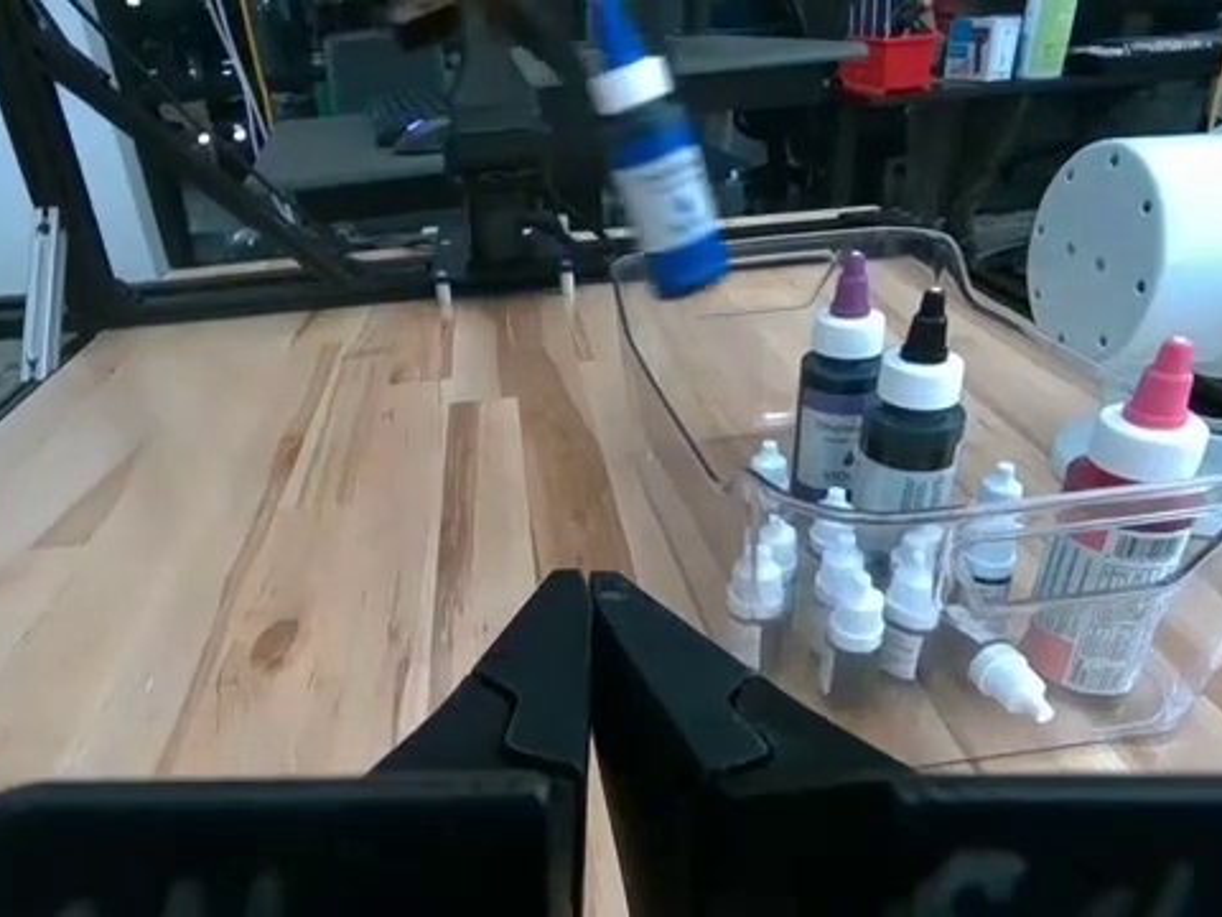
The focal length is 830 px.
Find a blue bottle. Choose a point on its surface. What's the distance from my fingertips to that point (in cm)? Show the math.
Where the fingertips would meet: at (597, 603), depth: about 10.9 cm
Blue bottle: at (658, 164), depth: about 33.6 cm
Forward = object depth - fingertip depth = 33.6 - 10.9 = 22.7 cm
Right of the fingertips: about 4.7 cm
Down from the fingertips: about -14.0 cm
Straight-line distance = sqrt(forward^2 + right^2 + down^2) = sqrt(22.7^2 + 4.7^2 + (-14.0)^2) = 27.1 cm
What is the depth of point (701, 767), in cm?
6.1
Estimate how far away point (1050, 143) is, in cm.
295.6
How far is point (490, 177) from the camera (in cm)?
68.5
